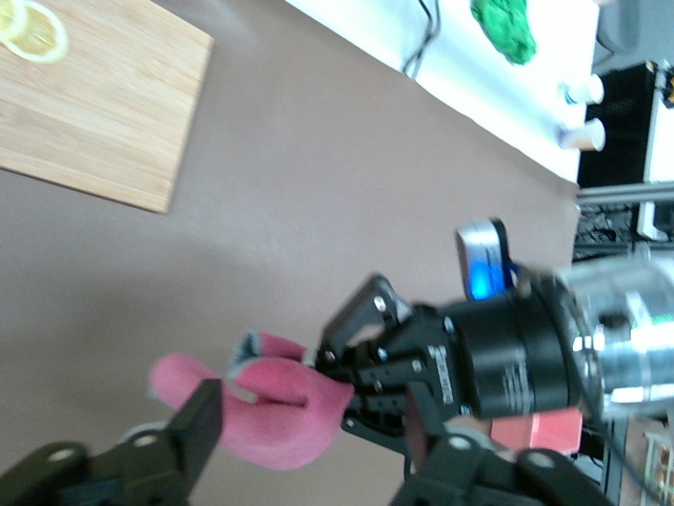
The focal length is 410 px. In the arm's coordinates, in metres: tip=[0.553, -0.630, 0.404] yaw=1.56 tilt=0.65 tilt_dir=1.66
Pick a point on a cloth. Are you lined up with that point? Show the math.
Cloth: pixel (285, 416)
Spot straight below the gripper: (251, 375)
Offset right in the picture: about 0.009 m
Offset up in the picture: about -0.018 m
Picture right, in the arm's axes = (cos(yaw), sin(yaw)) = (cos(1.56), sin(1.56)) = (0.011, 1.000)
Picture up, in the arm's axes = (-sin(yaw), cos(yaw)) = (-1.000, 0.011)
Move = offset right * picture right + offset up * picture up = 0.009 * (0.011, 1.000) + (-0.018) * (-1.000, 0.011) = (0.018, 0.009) m
Goal = tip + move = (0.553, -0.630) + (0.018, 0.009) = (0.571, -0.621) m
Distance to move = sqrt(0.018^2 + 0.009^2) = 0.02012 m
Lined up (within 0.02 m)? 0.02012 >= 0.02, so no
